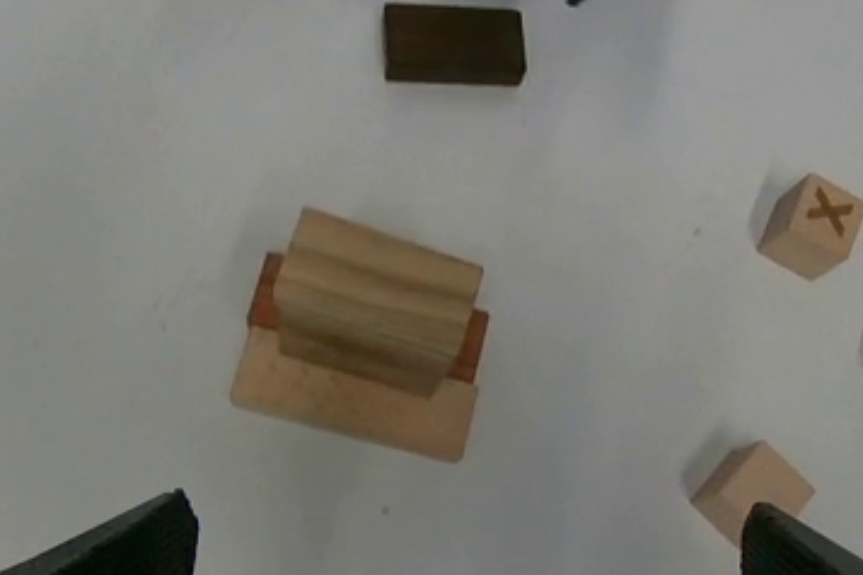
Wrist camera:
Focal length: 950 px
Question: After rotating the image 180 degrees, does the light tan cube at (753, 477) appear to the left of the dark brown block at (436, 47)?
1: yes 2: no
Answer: 1

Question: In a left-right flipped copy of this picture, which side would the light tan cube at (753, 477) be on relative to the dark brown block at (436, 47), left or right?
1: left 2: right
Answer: 1

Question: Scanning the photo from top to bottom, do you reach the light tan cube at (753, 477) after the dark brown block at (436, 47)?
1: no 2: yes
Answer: 2

